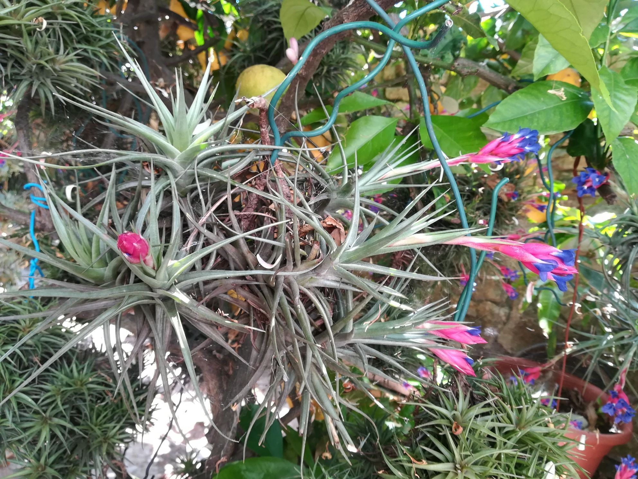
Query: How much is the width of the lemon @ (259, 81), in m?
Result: Around 0.06 metres, I'd say.
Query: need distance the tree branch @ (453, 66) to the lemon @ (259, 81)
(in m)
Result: That's roughly 0.22 metres.
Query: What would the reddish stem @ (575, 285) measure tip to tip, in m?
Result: close to 0.32 metres
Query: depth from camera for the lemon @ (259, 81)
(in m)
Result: The camera is 0.50 metres from the lemon @ (259, 81).
